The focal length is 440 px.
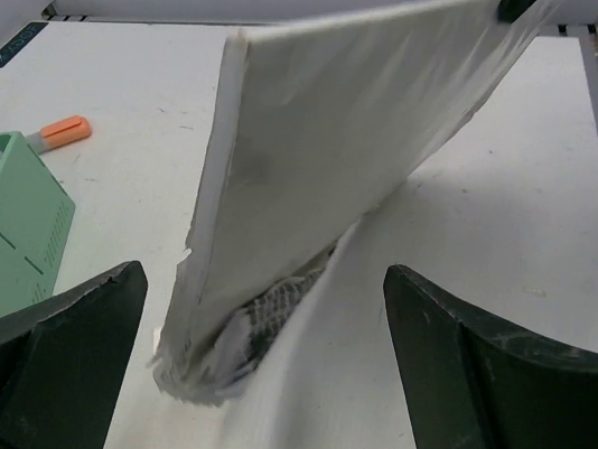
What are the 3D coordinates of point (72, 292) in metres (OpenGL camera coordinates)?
(-0.059, -0.018, -0.112)

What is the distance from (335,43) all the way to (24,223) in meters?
0.298

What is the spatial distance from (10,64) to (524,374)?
0.657m

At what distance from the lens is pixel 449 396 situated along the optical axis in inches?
3.68

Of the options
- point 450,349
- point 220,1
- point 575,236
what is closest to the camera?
point 450,349

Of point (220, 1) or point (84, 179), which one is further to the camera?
point (220, 1)

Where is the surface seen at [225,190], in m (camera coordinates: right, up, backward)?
(-0.017, 0.008, -0.100)

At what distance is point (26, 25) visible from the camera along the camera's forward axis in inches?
23.84

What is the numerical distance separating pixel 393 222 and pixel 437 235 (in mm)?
34

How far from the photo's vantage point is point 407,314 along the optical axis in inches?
4.90

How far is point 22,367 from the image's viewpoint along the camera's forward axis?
80 mm

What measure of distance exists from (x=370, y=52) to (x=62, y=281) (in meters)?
0.315

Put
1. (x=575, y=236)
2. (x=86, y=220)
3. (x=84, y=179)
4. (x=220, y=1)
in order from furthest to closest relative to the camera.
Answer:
(x=220, y=1)
(x=84, y=179)
(x=86, y=220)
(x=575, y=236)

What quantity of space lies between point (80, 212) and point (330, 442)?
281mm

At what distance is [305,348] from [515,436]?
0.750ft

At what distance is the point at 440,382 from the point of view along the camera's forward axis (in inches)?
3.88

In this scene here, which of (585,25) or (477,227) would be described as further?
(585,25)

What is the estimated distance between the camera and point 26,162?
0.320m

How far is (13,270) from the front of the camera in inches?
11.35

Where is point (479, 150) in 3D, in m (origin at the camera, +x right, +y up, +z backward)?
(0.154, 0.063, -0.381)

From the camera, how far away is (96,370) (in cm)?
11.2

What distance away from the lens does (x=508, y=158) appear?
1.226 feet

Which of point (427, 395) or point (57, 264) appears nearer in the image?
point (427, 395)
